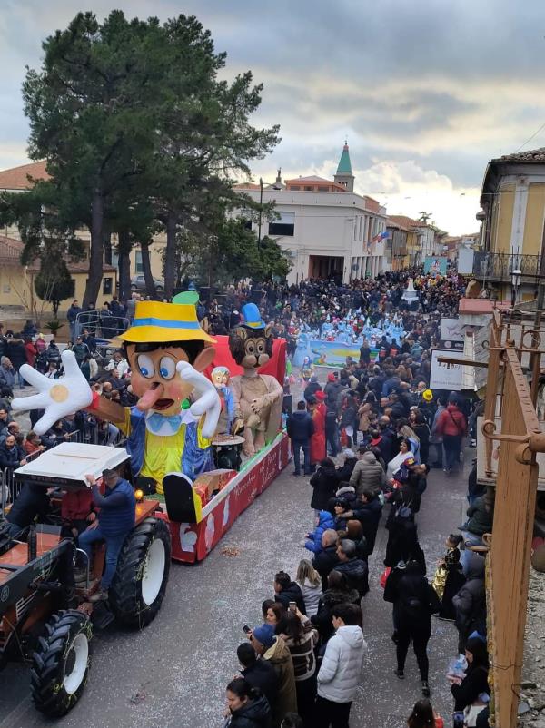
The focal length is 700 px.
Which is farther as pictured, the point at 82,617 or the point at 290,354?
the point at 290,354

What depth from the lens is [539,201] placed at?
22922 mm

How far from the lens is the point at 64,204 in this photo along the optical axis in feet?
76.5

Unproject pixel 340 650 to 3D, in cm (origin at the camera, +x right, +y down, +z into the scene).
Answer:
(51, 214, 520)

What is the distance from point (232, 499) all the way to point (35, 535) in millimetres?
4200

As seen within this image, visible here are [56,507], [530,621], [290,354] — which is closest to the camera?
[530,621]

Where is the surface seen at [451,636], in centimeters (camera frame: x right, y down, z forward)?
(190, 289, 738)

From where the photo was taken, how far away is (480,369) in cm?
926

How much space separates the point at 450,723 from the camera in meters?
6.12

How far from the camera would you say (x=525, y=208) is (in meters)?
23.0

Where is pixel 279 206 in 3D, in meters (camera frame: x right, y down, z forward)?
(0.49, -11.35, 50.12)

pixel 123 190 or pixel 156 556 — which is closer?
pixel 156 556

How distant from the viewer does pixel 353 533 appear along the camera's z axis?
7000 millimetres

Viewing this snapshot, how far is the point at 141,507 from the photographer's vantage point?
24.5ft

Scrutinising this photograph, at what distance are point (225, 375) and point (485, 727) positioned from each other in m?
7.61

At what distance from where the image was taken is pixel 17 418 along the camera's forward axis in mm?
15797

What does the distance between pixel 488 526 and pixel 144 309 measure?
4.92 meters

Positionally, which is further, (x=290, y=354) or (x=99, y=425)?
(x=290, y=354)

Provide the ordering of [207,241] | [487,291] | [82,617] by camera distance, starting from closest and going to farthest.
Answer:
[82,617]
[487,291]
[207,241]

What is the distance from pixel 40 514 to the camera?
682 cm

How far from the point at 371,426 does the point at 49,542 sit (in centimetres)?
670

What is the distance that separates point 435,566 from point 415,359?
358 inches

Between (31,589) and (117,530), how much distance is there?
1.08 m
